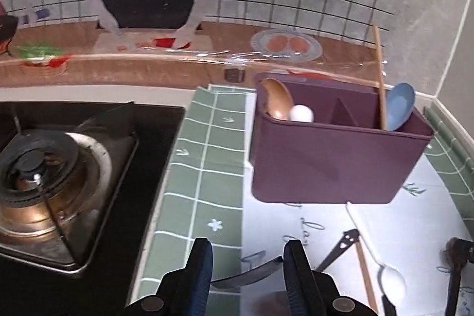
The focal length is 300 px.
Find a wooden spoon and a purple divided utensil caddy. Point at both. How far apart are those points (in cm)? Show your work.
Wooden spoon: pixel (278, 97), depth ≈ 29.0 cm
Purple divided utensil caddy: pixel (335, 159), depth ≈ 27.6 cm
Offset in the image plane ≈ 8.1 cm
Depth offset = 29.0 - 27.6 = 1.4 cm
Distance = √(offset in the image plane² + depth offset²) = √(8.1² + 1.4²) = 8.2 cm
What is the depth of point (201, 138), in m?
0.38
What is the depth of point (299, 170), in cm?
28.4
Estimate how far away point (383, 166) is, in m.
0.29
